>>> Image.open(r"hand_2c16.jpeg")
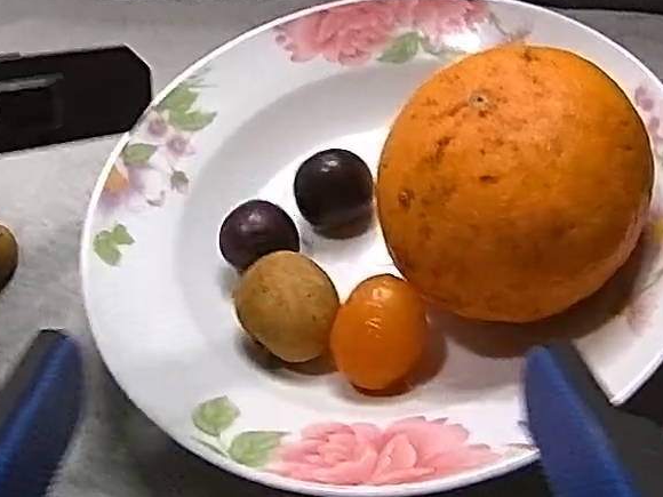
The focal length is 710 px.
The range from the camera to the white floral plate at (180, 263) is 20.7 cm.
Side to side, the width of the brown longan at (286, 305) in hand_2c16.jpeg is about 2.8 cm.
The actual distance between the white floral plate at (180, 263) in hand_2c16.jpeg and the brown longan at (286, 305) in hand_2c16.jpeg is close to 4.5 cm.
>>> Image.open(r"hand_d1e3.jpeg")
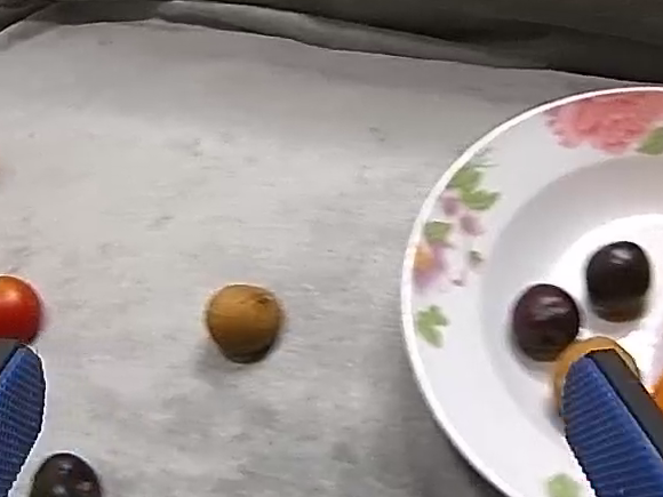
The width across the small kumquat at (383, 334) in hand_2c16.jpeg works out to 2.8 cm.
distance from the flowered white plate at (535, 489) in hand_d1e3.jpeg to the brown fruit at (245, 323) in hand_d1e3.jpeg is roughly 11.5 cm
